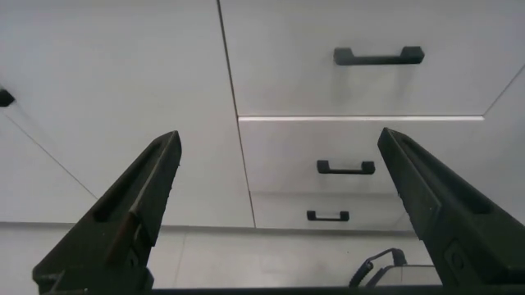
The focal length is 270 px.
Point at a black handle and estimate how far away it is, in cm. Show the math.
Pixel: (413, 54)
Edge pixels: (334, 56), (424, 55)
Apparent span = √((424 - 334)² + (56 - 55)²) = 90 px
Actual span ≈ 11.0 cm
Depth = focal length · actual span / apparent span = 270 · 11.0 / 90 = 33.0 cm
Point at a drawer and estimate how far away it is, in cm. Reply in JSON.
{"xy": [285, 34], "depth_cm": 32.7}
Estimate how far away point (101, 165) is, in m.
0.553
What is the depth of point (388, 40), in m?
0.330
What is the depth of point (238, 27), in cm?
32.2
